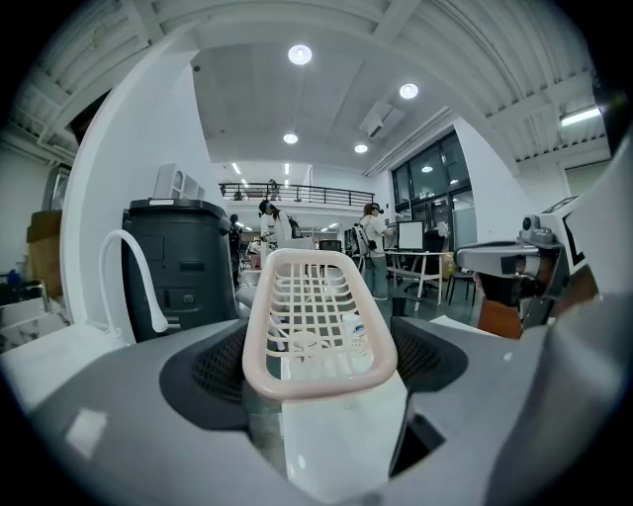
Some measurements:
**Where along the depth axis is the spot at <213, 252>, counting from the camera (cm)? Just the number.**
66.4

